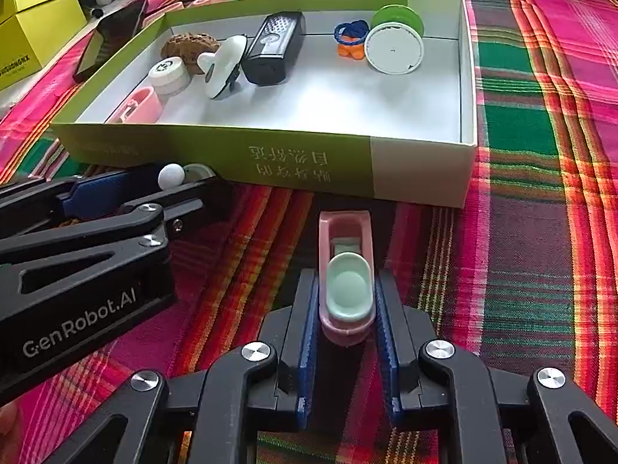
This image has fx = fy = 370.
> Report the point-to-point distance between the green box @ (398,148) and the pink clip @ (343,231). Measure in mm.
35mm.
> The pink clip @ (343,231) width in mm?
17mm.
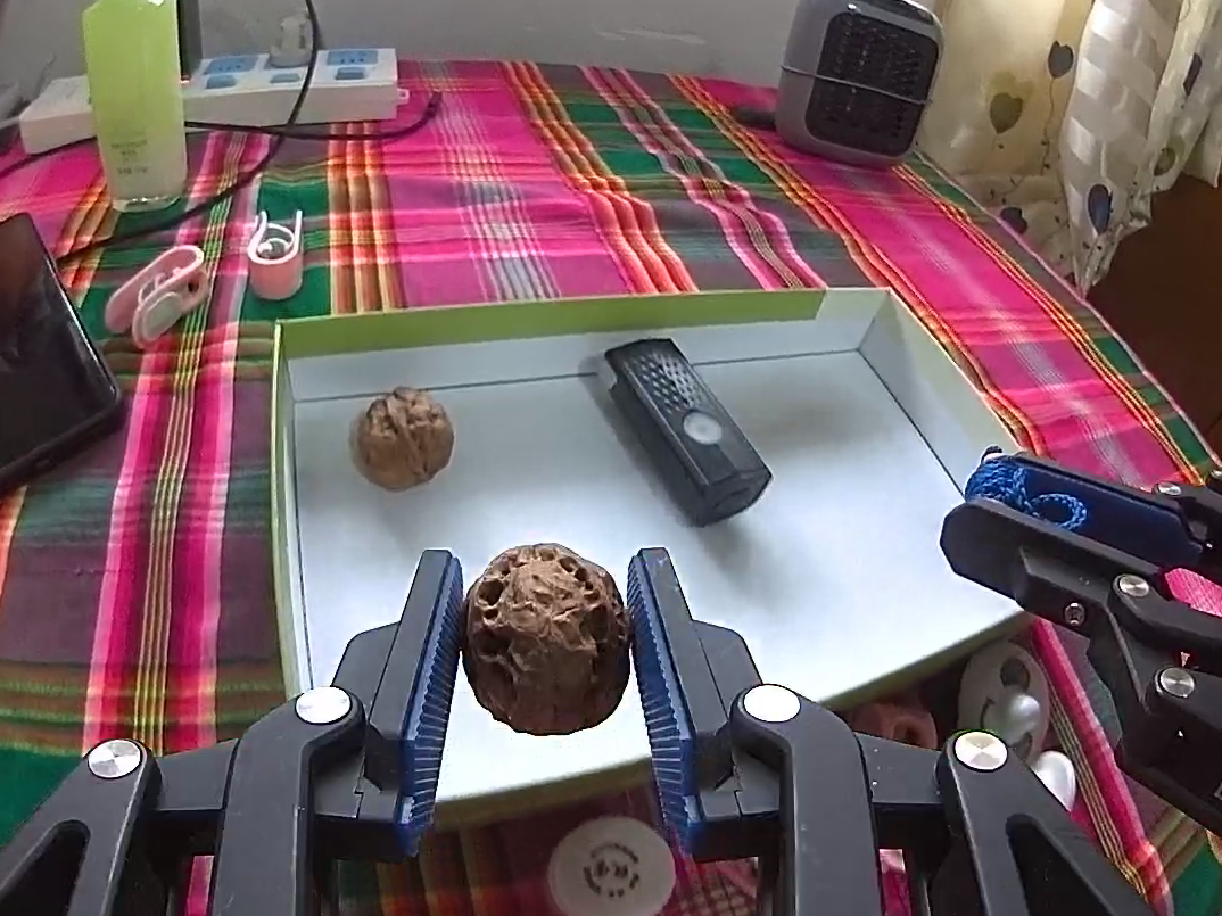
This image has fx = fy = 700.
> Report the point-to-point distance between the black remote @ (698,447) and the power strip @ (356,83). Measure in mm.
310mm.
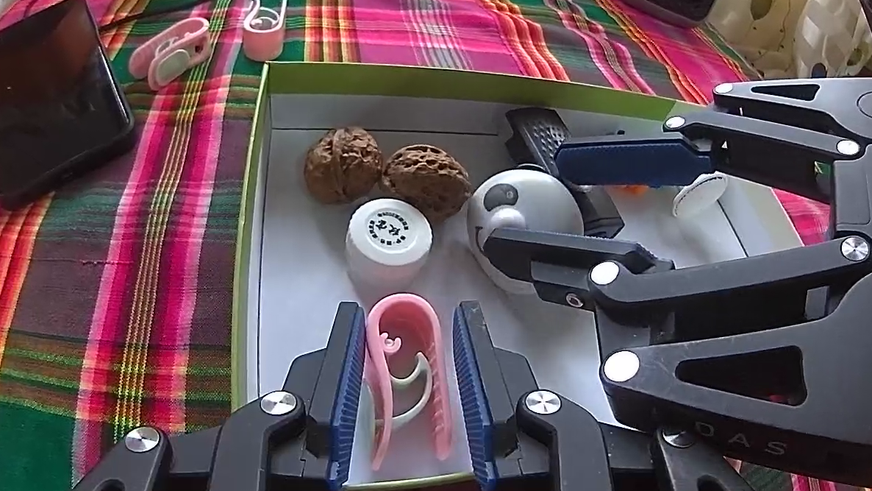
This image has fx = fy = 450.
> Report the point-to-point distance between the pink plastic clip @ (180,47) and the white cap @ (389,236). Measure in mm.
148mm.
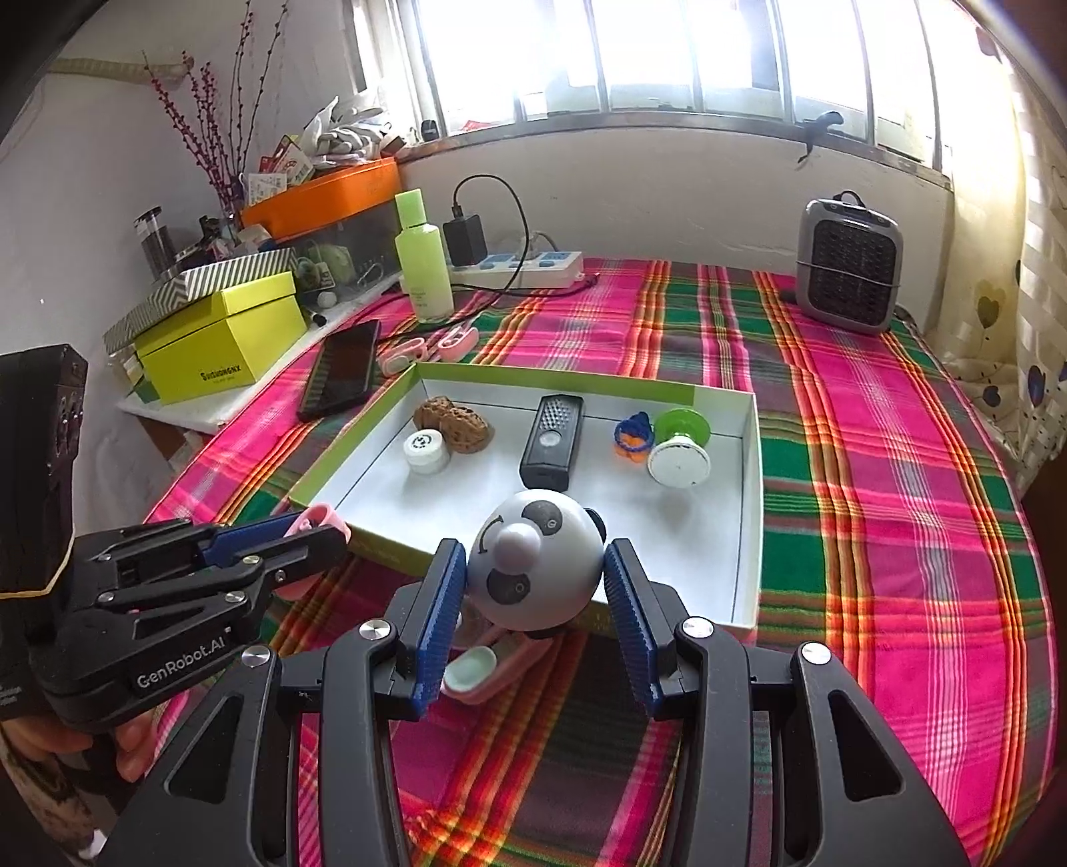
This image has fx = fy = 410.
> Report the point-to-point distance between the panda ball @ (535,564) and the pink clip @ (461,338). Measure in mm.
286mm.
